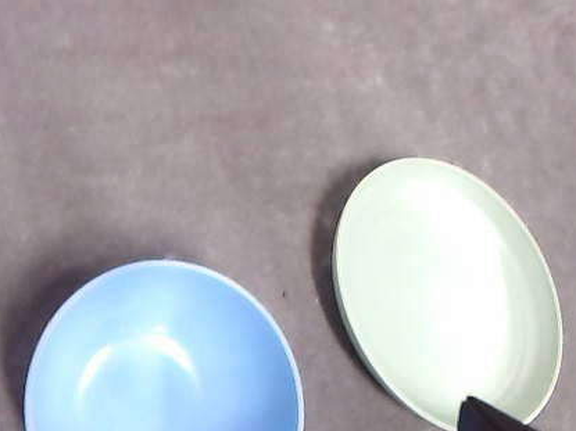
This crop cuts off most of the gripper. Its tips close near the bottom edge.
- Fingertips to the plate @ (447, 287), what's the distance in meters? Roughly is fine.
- 0.37 meters.
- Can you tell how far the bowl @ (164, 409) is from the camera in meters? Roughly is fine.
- 0.34 meters.
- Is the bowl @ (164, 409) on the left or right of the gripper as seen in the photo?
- Left.
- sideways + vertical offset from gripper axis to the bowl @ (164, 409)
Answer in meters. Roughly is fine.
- 0.04 meters left; 0.12 meters down.
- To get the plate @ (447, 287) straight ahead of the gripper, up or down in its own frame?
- Down.
